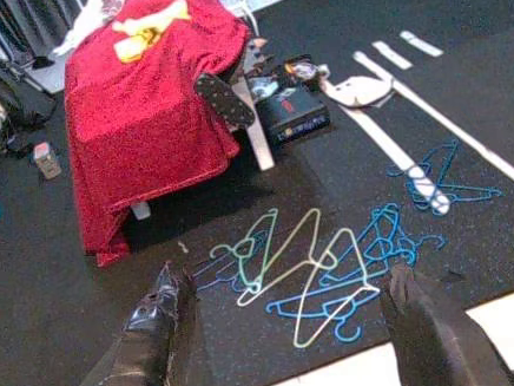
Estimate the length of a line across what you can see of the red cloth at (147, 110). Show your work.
Actual size ≈ 63.6 cm
Opposite edges: (73, 178), (242, 24)
Size in pixels = √((242 - 73)² + (178 - 24)²) = 229 px
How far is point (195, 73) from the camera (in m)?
1.147
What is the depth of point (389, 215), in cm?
122.1
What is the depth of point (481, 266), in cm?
102.7
